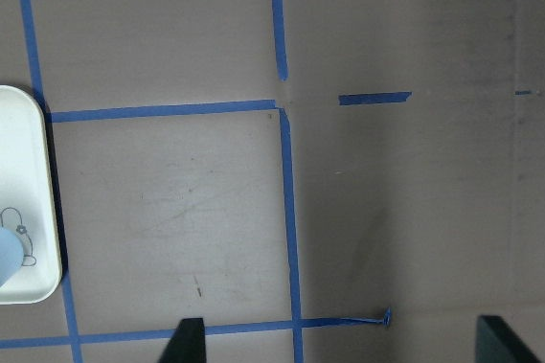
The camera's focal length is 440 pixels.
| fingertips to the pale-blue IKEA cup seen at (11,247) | 42.0 centimetres |
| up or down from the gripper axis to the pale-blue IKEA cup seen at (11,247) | down |
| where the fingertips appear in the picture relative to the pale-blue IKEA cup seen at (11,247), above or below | below |
